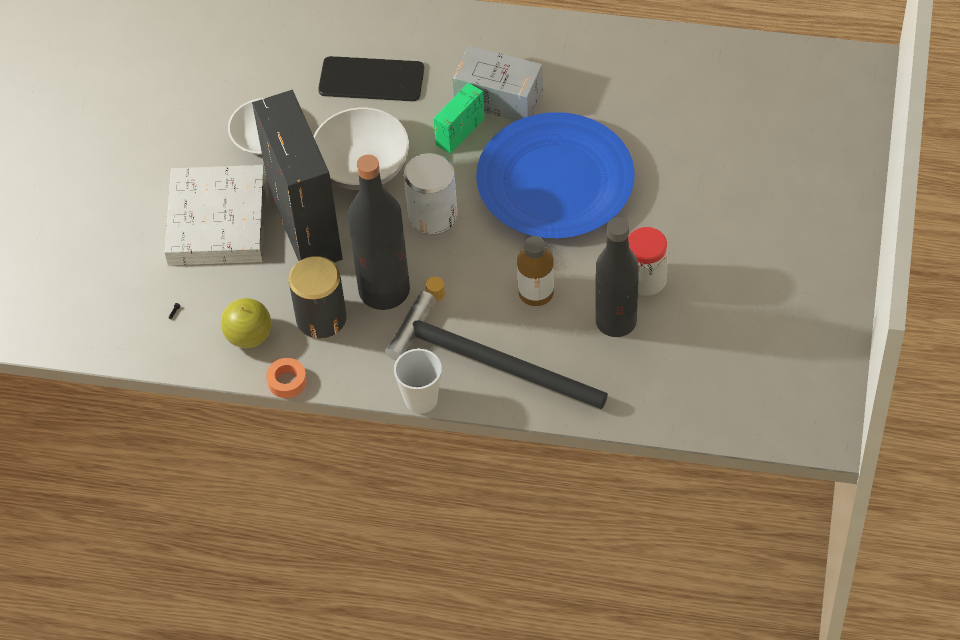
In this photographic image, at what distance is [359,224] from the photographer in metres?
3.172

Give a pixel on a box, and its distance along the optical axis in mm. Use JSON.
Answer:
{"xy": [216, 215], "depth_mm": 3395}

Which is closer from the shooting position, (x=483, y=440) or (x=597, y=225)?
(x=597, y=225)

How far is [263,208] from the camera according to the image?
3422 mm

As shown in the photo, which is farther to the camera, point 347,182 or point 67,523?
point 67,523

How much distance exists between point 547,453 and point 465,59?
2.921ft

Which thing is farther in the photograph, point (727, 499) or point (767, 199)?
point (727, 499)

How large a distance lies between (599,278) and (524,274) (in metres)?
0.129

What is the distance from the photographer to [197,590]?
13.052 feet

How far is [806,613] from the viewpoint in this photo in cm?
390.8

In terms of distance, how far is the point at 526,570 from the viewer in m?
3.975

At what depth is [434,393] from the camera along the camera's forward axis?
3.192 meters

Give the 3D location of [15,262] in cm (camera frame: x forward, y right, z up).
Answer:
(340.3, -69.4, 8.6)

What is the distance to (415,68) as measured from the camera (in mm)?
3571

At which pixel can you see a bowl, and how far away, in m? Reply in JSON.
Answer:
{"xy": [358, 140], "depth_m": 3.498}

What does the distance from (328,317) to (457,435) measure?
91.4cm

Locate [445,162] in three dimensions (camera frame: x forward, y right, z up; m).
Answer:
(3.337, -0.051, 0.231)

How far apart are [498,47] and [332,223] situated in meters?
0.482

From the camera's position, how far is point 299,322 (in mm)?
3290
